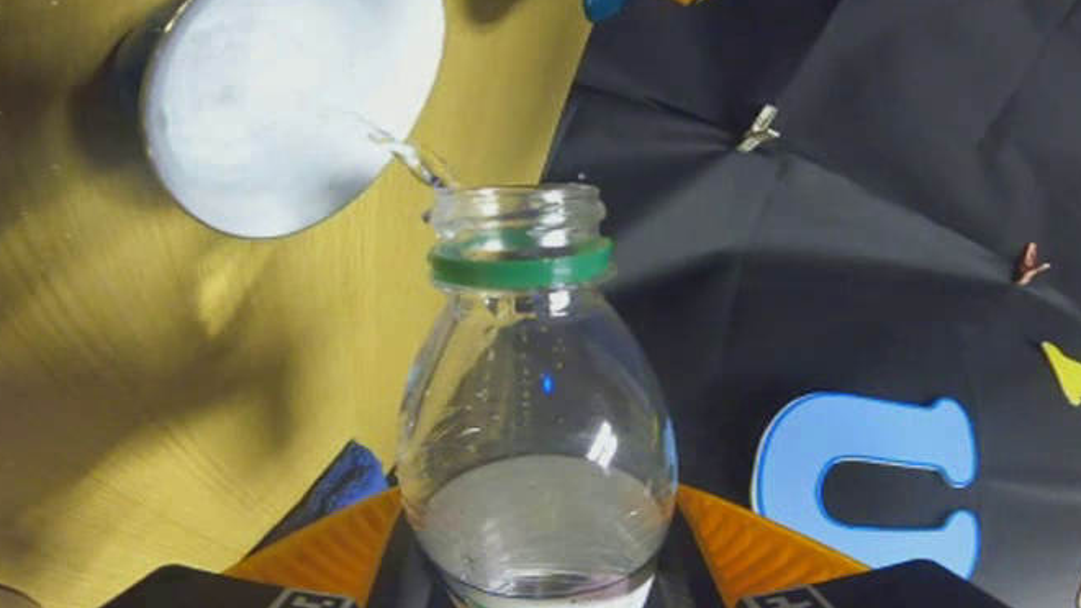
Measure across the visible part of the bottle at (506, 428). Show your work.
Actual span ≈ 5.4 cm
Endpoints: (400, 428), (670, 428)
Apparent span = 670 - 400 = 270 px
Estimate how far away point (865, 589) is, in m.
0.065
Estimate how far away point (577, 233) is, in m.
0.086
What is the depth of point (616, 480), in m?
0.092
